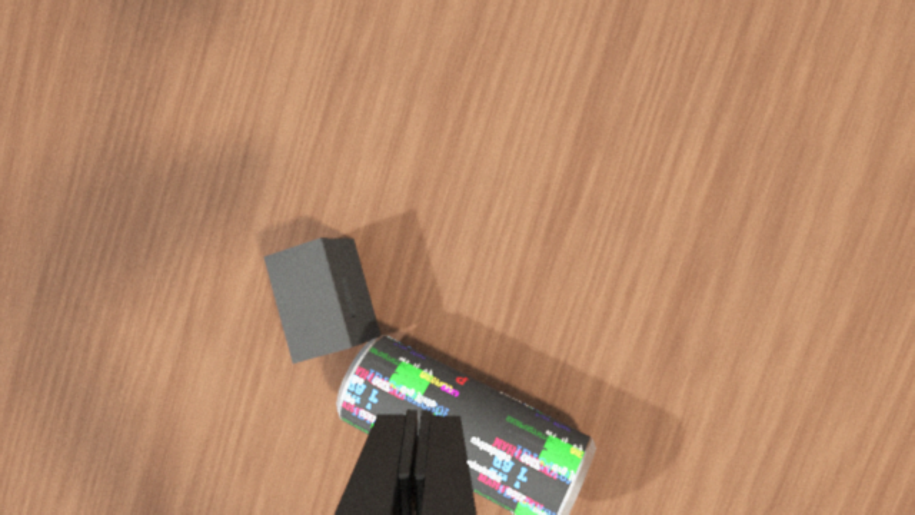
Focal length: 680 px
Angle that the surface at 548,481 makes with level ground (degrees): 12
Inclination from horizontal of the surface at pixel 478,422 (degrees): 34
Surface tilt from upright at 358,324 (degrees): 0
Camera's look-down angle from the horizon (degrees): 74
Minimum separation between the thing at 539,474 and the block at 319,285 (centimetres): 0.5
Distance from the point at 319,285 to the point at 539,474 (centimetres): 15.3
